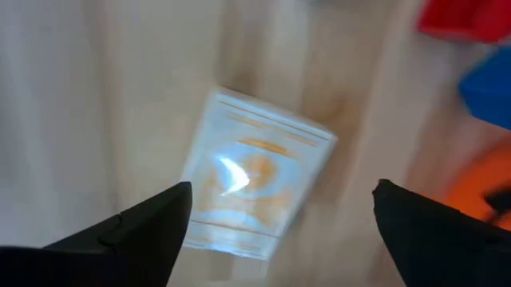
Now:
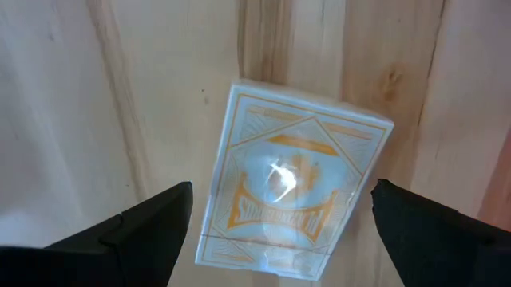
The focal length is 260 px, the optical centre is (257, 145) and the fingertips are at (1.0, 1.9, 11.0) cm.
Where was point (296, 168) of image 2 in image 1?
[257, 165]
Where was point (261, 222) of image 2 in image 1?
[223, 208]
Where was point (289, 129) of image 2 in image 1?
[254, 133]
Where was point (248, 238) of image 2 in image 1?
[210, 221]
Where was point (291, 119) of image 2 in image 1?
[256, 125]
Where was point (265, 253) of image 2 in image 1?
[223, 235]
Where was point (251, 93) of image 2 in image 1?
[227, 101]
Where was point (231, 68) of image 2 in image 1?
[212, 77]
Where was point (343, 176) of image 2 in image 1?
[294, 174]
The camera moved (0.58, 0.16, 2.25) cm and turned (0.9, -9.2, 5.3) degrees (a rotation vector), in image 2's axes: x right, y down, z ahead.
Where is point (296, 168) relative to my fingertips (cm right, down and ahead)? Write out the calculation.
Match in image 1: (257, 165)
Lens distortion: small
Corrected for the turn = (257, 165) rotated by (-0.9, 9.2, -5.3) degrees = (301, 167)
Disparity in x = 301 - 296 = 5 px, too small to triangulate
Depth: about 10.7 cm
Right of the camera = (x - centre x) * depth / focal length = (296 - 257) * 10.7 / 260 = 1.6 cm
Down from the camera = (y - centre y) * depth / focal length = (168 - 145) * 10.7 / 260 = 0.9 cm
Offset = (right, down, depth) - fingertips = (1.6, 0.9, 10.7) - (1.0, 1.9, 11.0) = (0.6, -1.0, -0.3) cm
Is that point where the fingertips would close? maybe
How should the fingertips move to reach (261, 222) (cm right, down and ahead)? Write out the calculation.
Match in image 1: (223, 208)
Lens distortion: small
Corrected for the turn = (223, 208) rotated by (-0.9, 9.2, -5.3) degrees = (271, 213)
Disparity in x = 271 - 261 = 10 px
Pixels from centre = 271 - 257 = 14 px
Depth = (focal length * move right - pixels from centre * move ahead) / disparity = (260 * 0.58 - 14 * 2.25) / 10 = (150.8 - 31.5) / 10 = 119.3 / 10 = 11.9 cm
Right of the camera = (x - centre x) * depth / focal length = (261 - 257) * 11.9 / 260 = 0.2 cm
Down from the camera = (y - centre y) * depth / focal length = (222 - 145) * 11.9 / 260 = 3.5 cm
Offset = (right, down, depth) - fingertips = (0.2, 3.5, 11.9) - (1.0, 1.9, 11.0) = (-0.8, 1.6, 0.9) cm
Is that point where the fingertips would close? no
